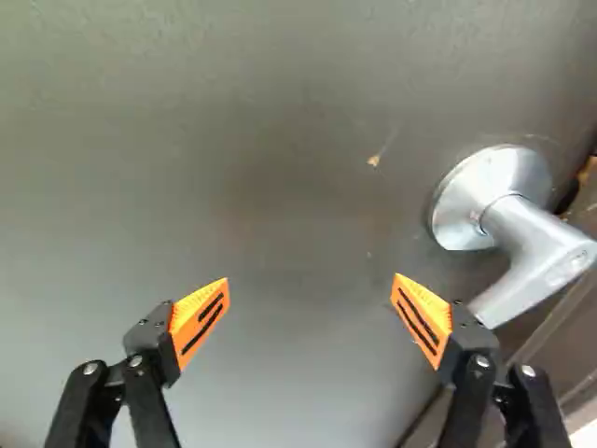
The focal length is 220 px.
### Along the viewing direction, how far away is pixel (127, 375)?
Roughly 95 mm.

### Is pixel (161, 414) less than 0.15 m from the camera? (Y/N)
Y

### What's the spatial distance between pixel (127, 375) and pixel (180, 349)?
Around 29 mm, point to point.

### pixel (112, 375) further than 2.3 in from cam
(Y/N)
Y

